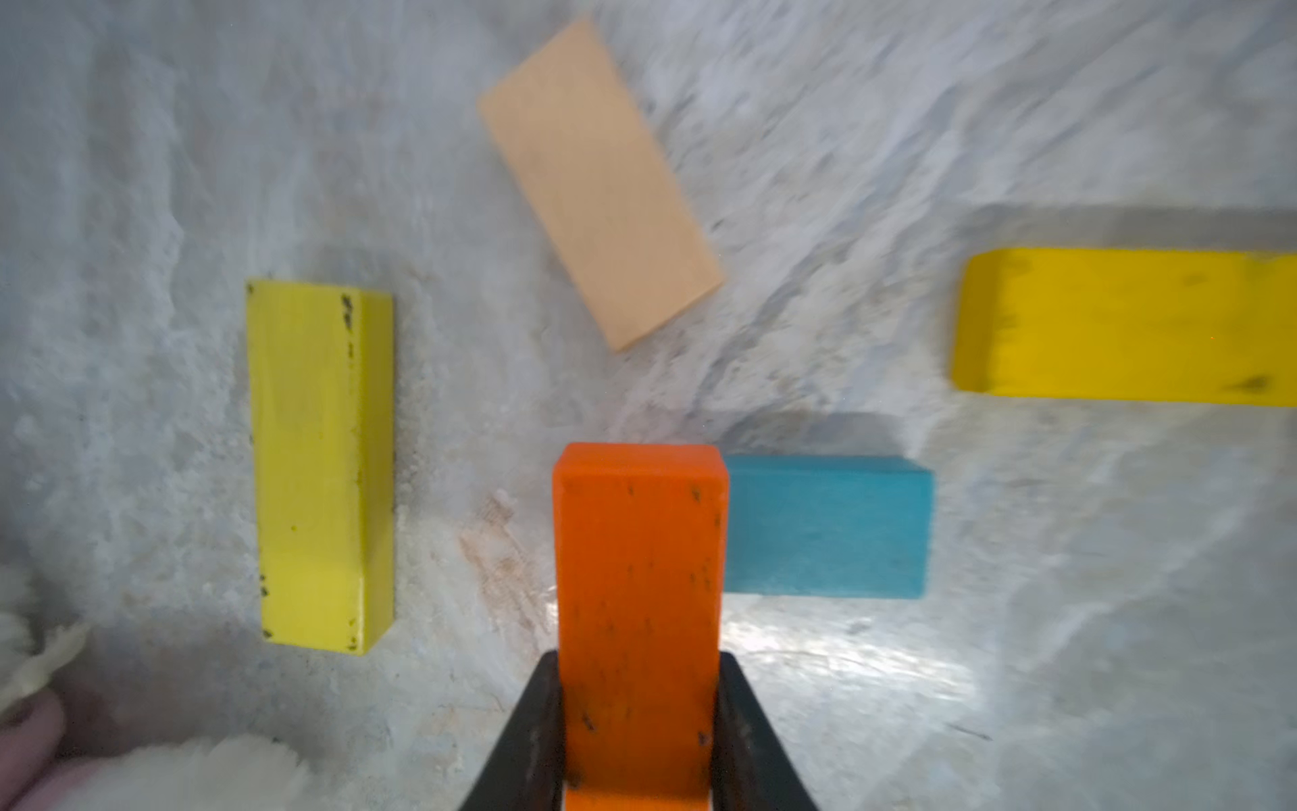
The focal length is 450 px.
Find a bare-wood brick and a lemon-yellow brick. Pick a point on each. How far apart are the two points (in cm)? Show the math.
Bare-wood brick: at (600, 183), depth ≈ 9.8 cm
Lemon-yellow brick: at (320, 463), depth ≈ 11.2 cm
Offset in the image plane ≈ 9.1 cm
Depth offset = 11.2 - 9.8 = 1.4 cm
Distance = sqrt(offset in the image plane^2 + depth offset^2) = sqrt(9.1^2 + 1.4^2) = 9.2 cm
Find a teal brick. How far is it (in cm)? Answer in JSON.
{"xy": [824, 527], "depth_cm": 10.6}
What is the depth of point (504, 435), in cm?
12.3
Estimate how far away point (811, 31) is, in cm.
10.3
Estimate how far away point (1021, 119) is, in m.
0.10
